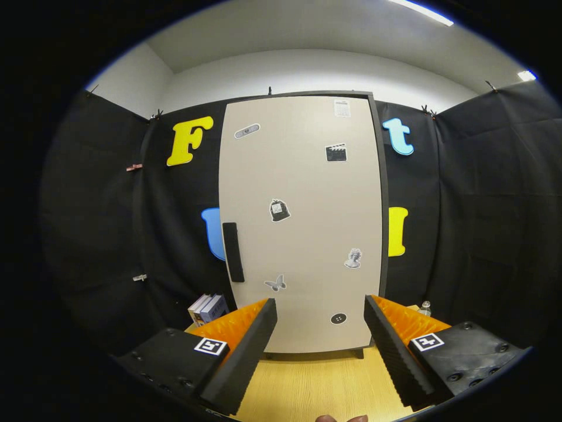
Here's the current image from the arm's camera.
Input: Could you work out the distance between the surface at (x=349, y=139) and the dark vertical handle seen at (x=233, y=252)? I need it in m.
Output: 0.370
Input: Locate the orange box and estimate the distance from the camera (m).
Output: Orange box not found.
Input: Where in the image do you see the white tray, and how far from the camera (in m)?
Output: Not in the image.
